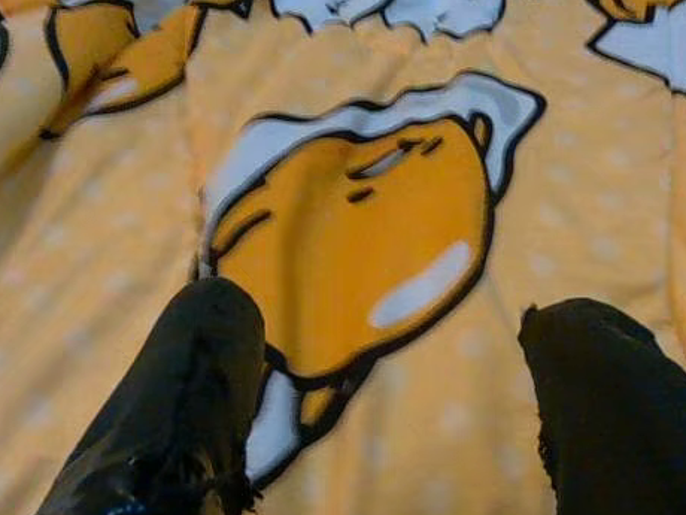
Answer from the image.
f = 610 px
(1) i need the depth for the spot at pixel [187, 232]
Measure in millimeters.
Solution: 267
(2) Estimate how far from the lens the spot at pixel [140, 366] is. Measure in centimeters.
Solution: 7.5
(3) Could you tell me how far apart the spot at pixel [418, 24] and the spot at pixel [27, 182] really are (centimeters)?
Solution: 24.5
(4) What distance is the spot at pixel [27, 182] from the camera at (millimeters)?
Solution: 282
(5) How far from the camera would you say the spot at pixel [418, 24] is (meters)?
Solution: 0.381
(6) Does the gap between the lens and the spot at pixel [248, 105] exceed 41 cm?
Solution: no
